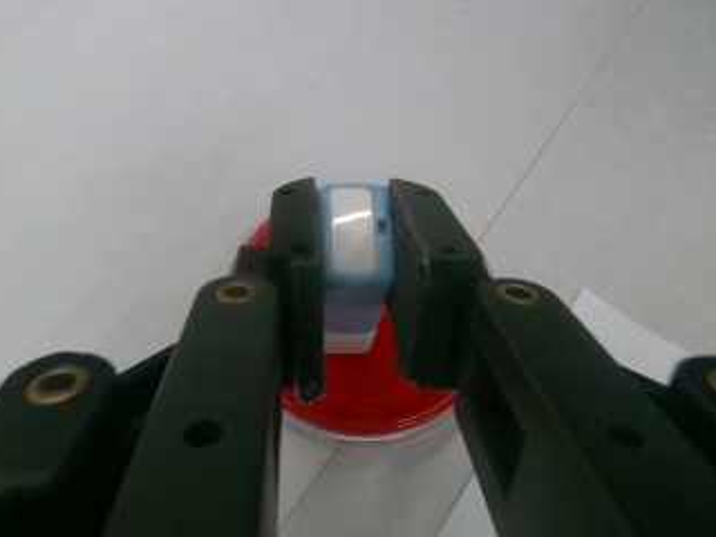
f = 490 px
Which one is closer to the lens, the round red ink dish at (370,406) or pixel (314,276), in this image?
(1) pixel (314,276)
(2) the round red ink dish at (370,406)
(1)
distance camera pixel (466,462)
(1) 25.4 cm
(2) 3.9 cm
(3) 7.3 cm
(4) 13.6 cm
(4)
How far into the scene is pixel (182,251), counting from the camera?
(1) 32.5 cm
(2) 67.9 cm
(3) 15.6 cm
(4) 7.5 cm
(3)
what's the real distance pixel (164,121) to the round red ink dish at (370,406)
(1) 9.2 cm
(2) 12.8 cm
(2)
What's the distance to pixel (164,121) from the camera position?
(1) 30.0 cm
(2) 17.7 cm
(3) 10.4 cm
(2)
